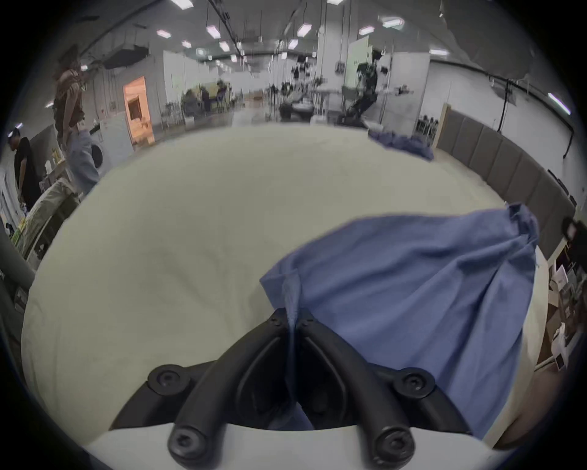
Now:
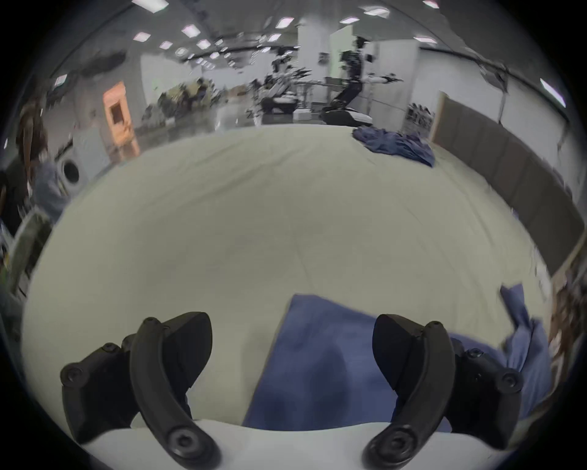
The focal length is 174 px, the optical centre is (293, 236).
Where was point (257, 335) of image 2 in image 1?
[334, 202]
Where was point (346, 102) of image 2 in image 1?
[361, 111]
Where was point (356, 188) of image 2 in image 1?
[373, 161]
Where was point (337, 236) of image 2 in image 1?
[365, 176]
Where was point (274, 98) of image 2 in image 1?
[293, 104]
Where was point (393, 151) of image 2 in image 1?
[400, 147]
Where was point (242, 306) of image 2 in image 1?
[322, 192]
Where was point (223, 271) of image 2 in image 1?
[306, 180]
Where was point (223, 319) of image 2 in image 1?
[313, 195]
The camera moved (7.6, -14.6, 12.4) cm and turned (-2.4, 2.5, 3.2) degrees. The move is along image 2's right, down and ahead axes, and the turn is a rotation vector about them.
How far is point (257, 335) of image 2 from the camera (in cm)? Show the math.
In image 1: (334, 202)
Lens distortion: too large to triangulate
Depth: about 12.6 cm
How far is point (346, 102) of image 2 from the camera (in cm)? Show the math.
In image 1: (361, 111)
Lens distortion: too large to triangulate
Depth: about 186.0 cm
